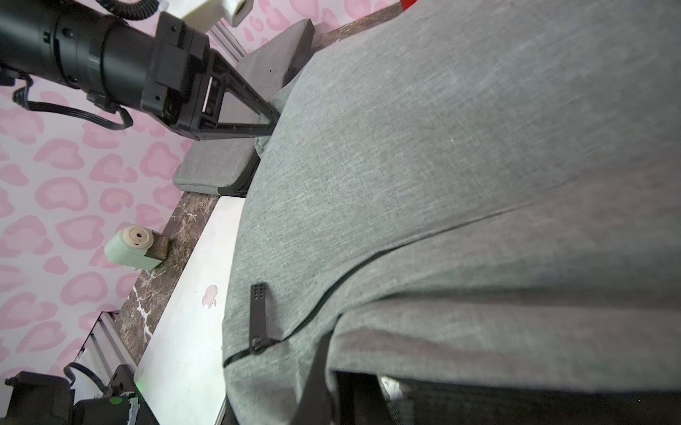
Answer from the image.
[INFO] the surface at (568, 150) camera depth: 8 cm
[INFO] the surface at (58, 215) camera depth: 49 cm
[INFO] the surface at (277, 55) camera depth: 53 cm
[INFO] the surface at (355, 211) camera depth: 12 cm
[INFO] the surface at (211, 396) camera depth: 28 cm
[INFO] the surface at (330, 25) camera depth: 56 cm
